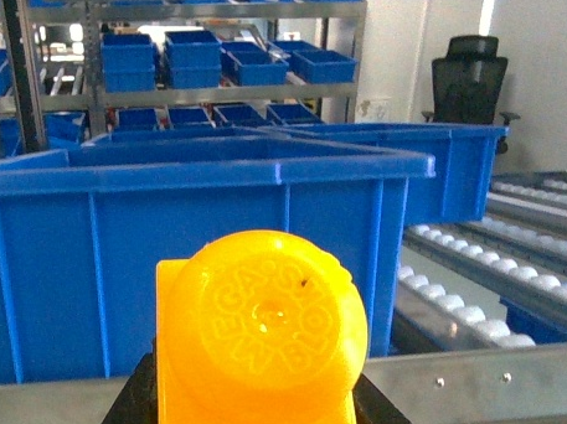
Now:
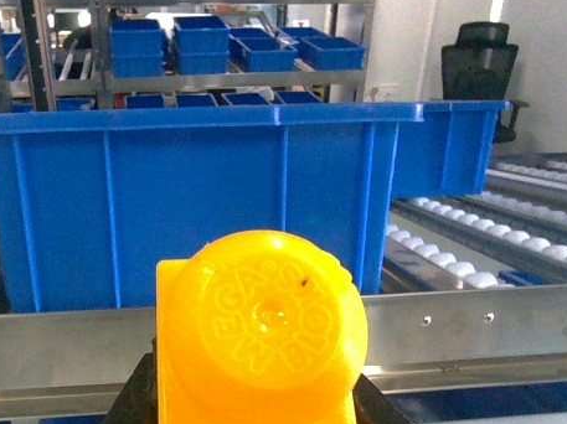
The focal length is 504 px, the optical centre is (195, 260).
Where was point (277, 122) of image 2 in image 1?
[278, 180]
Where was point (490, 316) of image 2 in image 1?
[507, 377]
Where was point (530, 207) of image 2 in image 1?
[533, 236]
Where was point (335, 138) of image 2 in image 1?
[342, 194]
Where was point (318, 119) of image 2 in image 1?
[321, 176]
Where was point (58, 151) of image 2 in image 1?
[40, 213]
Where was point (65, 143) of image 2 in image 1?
[47, 204]
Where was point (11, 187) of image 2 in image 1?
out of view
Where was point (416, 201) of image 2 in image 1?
[416, 229]
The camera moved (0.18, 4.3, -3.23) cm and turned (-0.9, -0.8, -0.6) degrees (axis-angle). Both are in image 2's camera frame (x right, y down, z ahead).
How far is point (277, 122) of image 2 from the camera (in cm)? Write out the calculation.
Match in image 1: (278, 180)
Lens distortion: small
Corrected for the turn = (278, 180) rotated by (0.9, 0.8, 0.6) degrees = (286, 173)
Shift in y = 173 - 122 = 51 px
Pixels from centre = 173 - 260 = -87 px
Depth = (focal length · move down - pixels from centre · move ahead) / shift = (504 · 4.3 - (-87) · (-3.23)) / 51 = (2167.2 - 281.01) / 51 = 1886.19 / 51 = 37.0 cm
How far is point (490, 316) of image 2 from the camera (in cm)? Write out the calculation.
Match in image 1: (507, 377)
Lens distortion: small
Corrected for the turn = (507, 377) rotated by (0.9, 0.8, 0.6) degrees = (514, 373)
Shift in y = 373 - 316 = 57 px
Pixels from centre = 373 - 260 = 113 px
Depth = (focal length · move down - pixels from centre · move ahead) / shift = (504 · 4.3 - 113 · (-3.23)) / 57 = (2167.2 - (-364.99)) / 57 = 2532.19 / 57 = 44.4 cm
